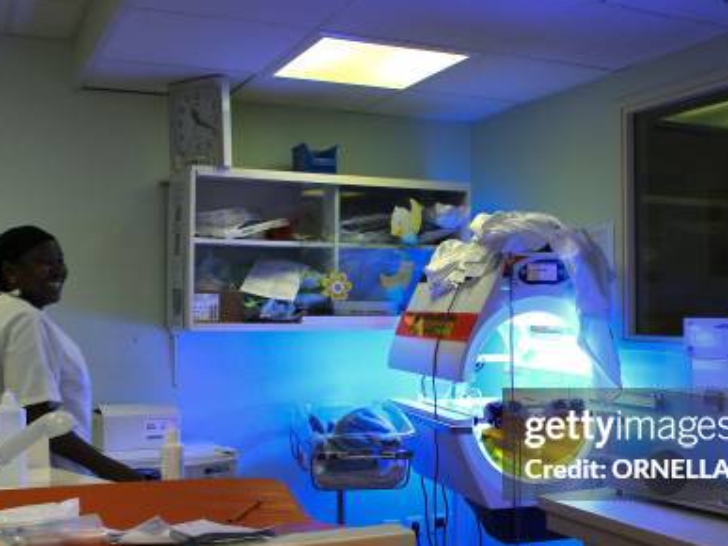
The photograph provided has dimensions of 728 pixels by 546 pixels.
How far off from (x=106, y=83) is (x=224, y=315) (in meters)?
1.06

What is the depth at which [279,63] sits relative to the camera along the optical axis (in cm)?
336

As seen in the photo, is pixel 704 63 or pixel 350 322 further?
pixel 350 322

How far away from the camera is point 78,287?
3.71 meters

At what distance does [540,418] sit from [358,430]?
2.42 ft

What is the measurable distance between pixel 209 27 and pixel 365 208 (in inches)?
53.2

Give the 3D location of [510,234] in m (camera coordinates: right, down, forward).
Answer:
(0.52, -0.14, 3.15)

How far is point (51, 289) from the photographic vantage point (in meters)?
2.78

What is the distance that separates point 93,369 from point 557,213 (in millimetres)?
2056

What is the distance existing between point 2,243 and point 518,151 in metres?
2.25

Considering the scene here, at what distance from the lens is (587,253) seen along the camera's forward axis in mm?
3225

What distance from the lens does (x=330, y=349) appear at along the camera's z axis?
161 inches

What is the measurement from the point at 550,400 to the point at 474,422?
0.28m

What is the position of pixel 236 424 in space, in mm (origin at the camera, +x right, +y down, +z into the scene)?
(-564, 670, 3905)

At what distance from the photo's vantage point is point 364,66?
11.5 ft

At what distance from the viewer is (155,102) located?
151 inches

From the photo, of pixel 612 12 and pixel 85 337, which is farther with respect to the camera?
pixel 85 337

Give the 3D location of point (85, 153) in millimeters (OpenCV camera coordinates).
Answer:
(-1153, -493, 3747)

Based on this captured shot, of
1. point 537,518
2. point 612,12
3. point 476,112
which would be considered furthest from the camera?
point 476,112

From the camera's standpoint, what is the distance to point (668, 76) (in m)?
3.19

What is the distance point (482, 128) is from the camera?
4.33 m

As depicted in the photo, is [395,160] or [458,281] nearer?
[458,281]

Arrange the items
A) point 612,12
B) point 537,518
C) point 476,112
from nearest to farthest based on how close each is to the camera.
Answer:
point 612,12 < point 537,518 < point 476,112
